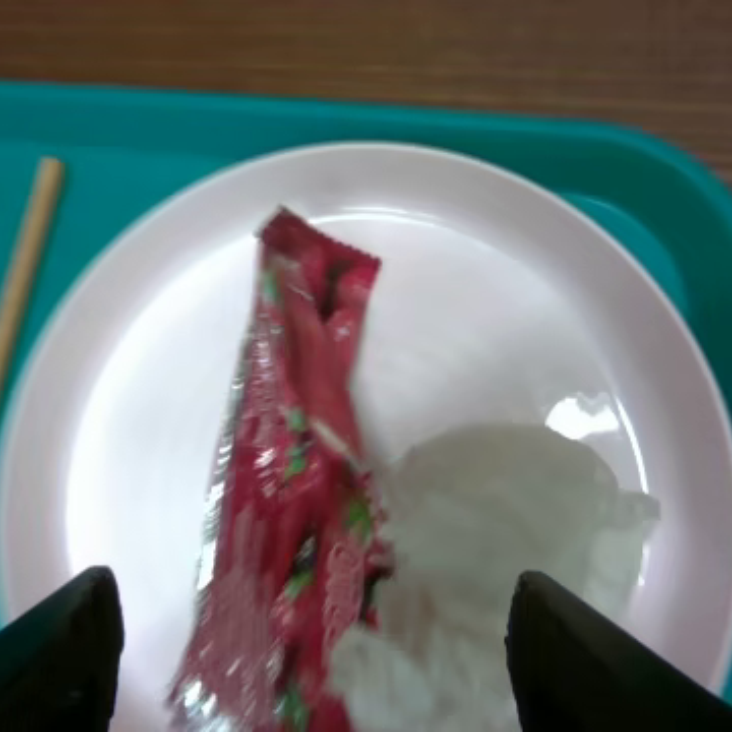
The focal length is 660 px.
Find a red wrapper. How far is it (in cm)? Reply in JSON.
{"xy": [291, 552], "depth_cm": 15.1}
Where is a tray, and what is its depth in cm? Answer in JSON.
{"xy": [139, 141], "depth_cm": 21.7}
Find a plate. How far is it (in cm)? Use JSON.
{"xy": [527, 332], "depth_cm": 17.1}
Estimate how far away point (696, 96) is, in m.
0.184
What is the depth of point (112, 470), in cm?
19.2
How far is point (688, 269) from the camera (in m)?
0.170
